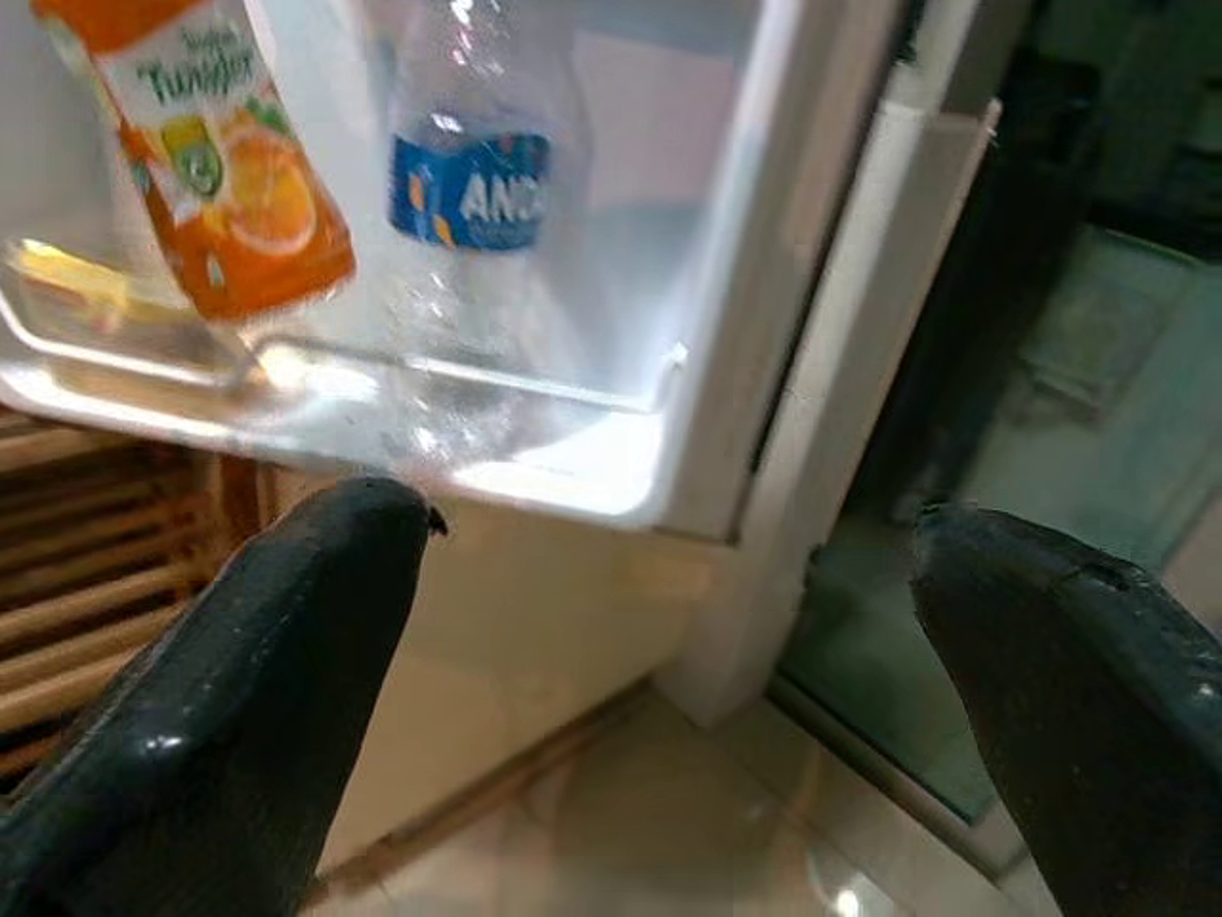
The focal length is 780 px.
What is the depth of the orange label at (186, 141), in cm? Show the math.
Physical size ≈ 5.0 cm
Endpoints: (130, 171), (276, 94)
Size in pixels = √((276 - 130)² + (171 - 94)²) = 165 px
Depth = focal length · physical size / size in pixels = 780 · 5.0 / 165 = 23.6 cm
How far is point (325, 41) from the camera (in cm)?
27.2
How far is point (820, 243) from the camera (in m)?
0.267
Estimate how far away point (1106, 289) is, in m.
0.963
